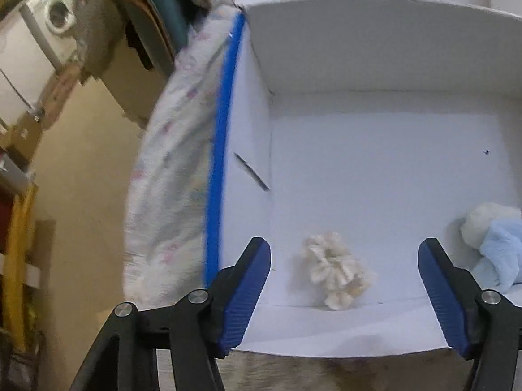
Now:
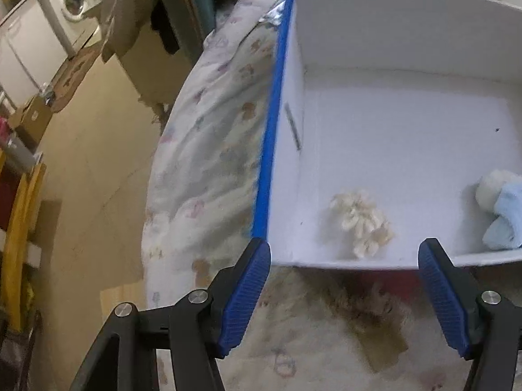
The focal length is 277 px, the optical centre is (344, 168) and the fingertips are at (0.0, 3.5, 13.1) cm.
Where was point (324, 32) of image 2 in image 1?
[286, 56]
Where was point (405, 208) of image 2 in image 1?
[380, 251]
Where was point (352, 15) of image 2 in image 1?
[316, 35]
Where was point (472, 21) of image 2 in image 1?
[457, 33]
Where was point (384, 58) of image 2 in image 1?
[358, 79]
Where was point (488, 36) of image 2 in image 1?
[476, 48]
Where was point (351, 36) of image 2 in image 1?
[318, 58]
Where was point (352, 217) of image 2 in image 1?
[323, 269]
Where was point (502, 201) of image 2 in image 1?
[489, 243]
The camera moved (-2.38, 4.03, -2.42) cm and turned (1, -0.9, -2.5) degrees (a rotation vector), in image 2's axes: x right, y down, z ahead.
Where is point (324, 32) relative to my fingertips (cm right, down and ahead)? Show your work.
Same point in image 1: (286, 56)
Lens distortion: too large to triangulate
Estimated depth ≈ 25.9 cm
Right of the camera ≈ -2.1 cm
Down from the camera ≈ -13.9 cm
From the fingertips = (right, down, depth) - fingertips = (-2.1, -13.9, 25.9) - (0.0, 3.5, 13.1) = (-2.1, -17.4, 12.8) cm
Would closing now pinch that exact spot? no
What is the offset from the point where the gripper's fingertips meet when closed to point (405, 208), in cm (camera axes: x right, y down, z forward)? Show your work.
Same point in image 1: (380, 251)
Lens distortion: small
Corrected for the turn = (380, 251) rotated by (-1, 0.9, 2.5) degrees = (381, 258)
Disparity in y = 258 - 208 = 50 px
Pixels from centre = 258 - 168 = 90 px
Depth = (focal length * move down - pixels from centre * move ahead) / disparity = (277 * 4.03 - 90 * (-2.42)) / 50 = (1116.31 - (-217.8)) / 50 = 1334.11 / 50 = 26.7 cm
Right of the camera ≈ 6.1 cm
Down from the camera ≈ 4.0 cm
From the fingertips = (right, down, depth) - fingertips = (6.1, 4.0, 26.7) - (0.0, 3.5, 13.1) = (6.1, 0.5, 13.6) cm
Would closing now pinch that exact spot? no
